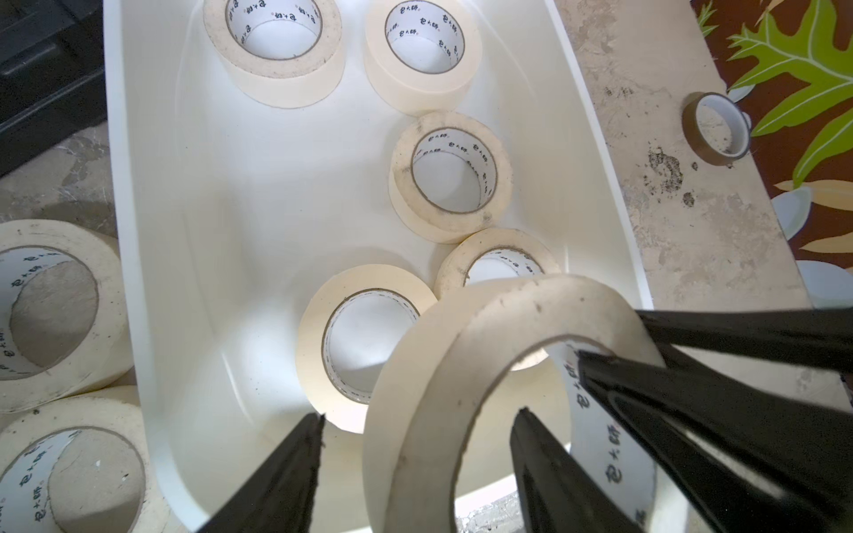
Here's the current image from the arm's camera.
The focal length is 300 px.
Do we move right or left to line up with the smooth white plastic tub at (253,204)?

Left

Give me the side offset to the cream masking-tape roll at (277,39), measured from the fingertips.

Left: 0.15 metres

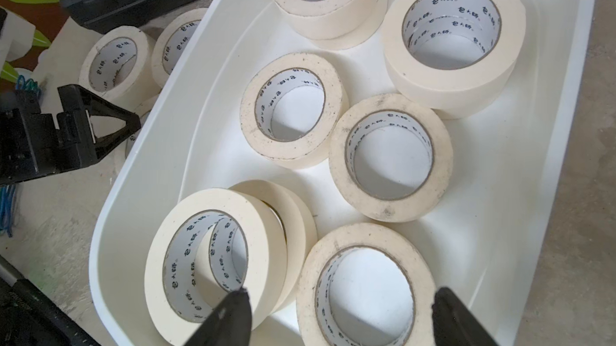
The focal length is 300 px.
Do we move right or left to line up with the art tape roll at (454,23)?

Right

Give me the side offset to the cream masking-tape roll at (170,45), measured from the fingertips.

Left: 0.23 metres

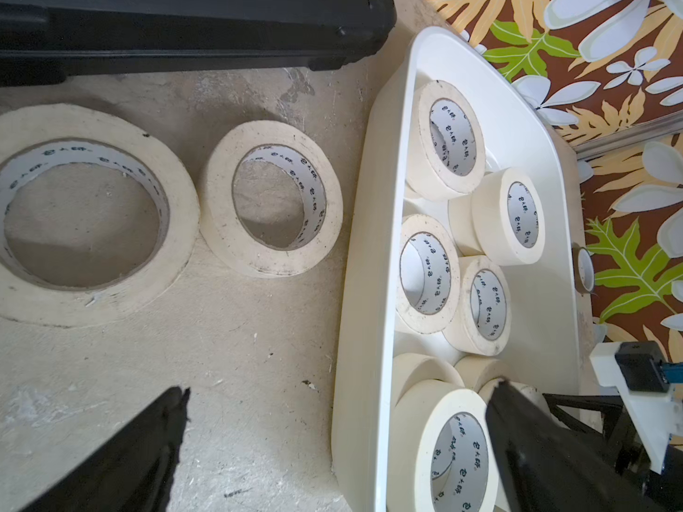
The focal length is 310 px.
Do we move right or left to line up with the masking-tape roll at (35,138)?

Left

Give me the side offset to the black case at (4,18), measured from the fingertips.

Left: 0.16 metres

